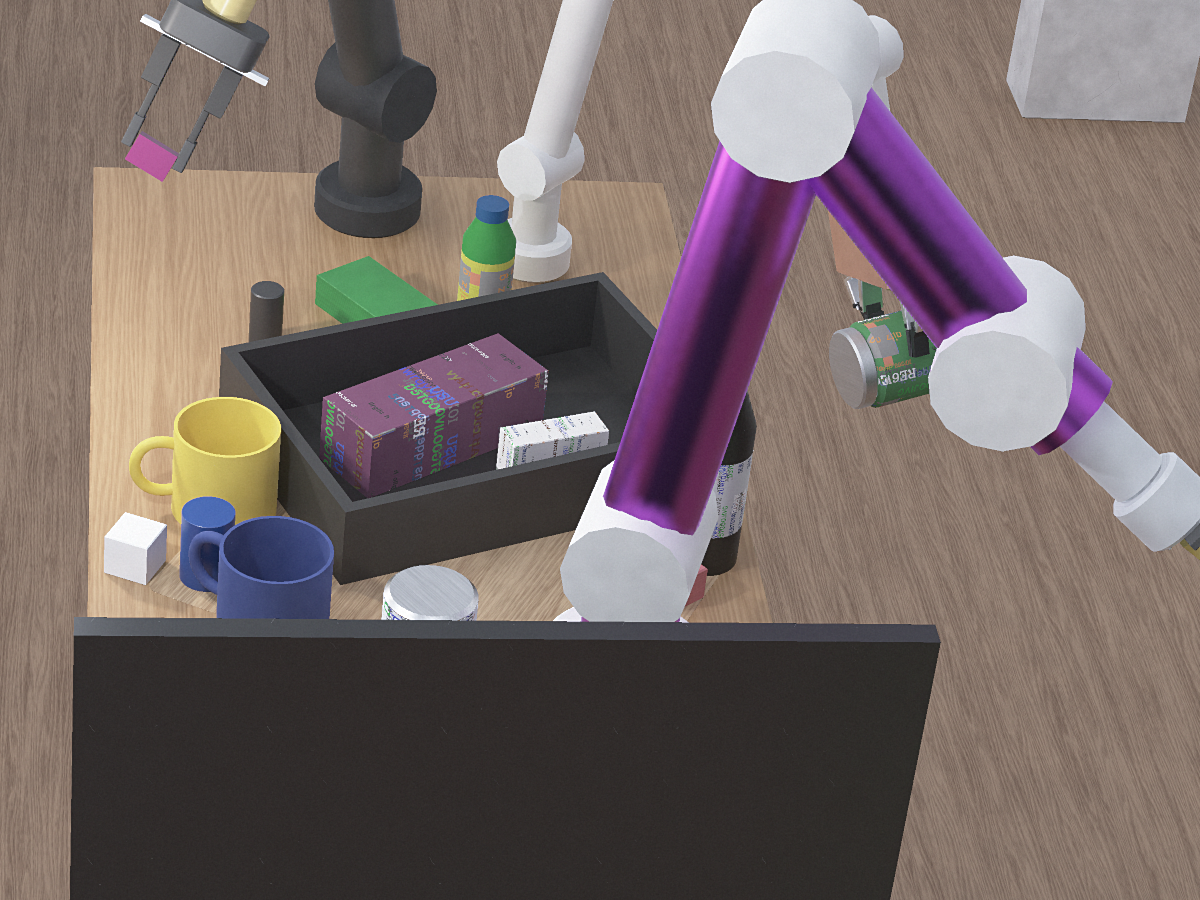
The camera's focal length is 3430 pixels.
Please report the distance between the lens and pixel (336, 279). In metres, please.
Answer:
3.18
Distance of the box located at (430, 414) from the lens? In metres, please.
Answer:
2.95
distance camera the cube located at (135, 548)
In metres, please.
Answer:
2.81
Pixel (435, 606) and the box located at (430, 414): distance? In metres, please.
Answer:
0.33
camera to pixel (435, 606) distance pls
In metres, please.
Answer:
2.66
